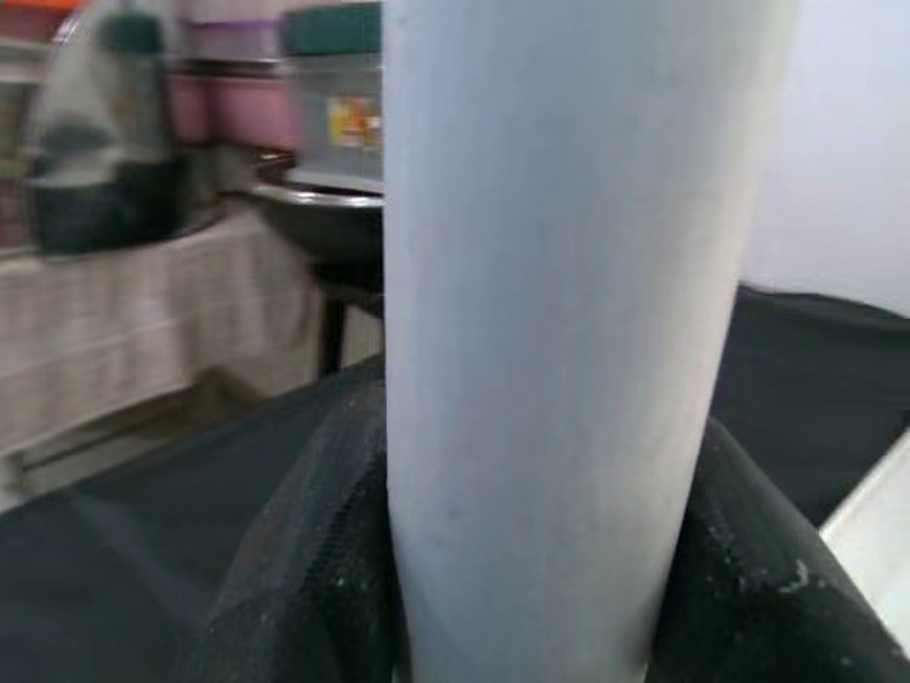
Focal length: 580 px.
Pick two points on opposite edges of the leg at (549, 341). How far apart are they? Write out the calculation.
True size ≈ 3.4 cm
Edge pixels: (387, 341), (724, 341)
Size in the image = 724 - 387 = 337 px
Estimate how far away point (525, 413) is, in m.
0.053
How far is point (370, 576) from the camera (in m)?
0.062
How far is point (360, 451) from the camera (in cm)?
6.8
